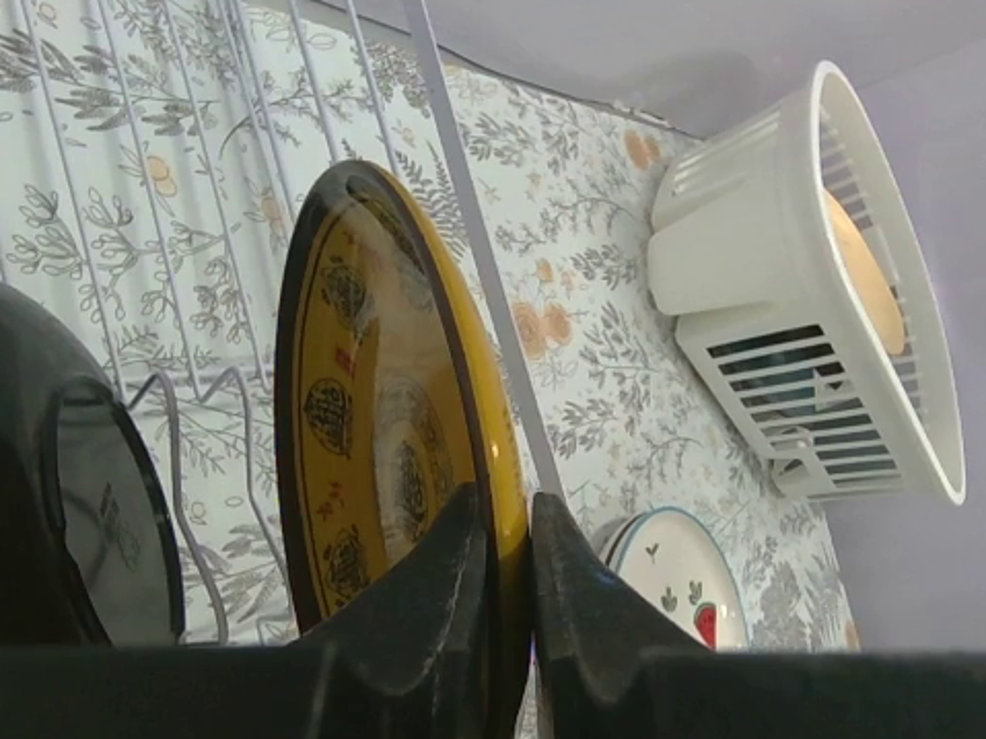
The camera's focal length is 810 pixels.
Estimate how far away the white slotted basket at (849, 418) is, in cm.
73.3
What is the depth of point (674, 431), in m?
0.66
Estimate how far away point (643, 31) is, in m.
0.62
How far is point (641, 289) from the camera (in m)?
0.67
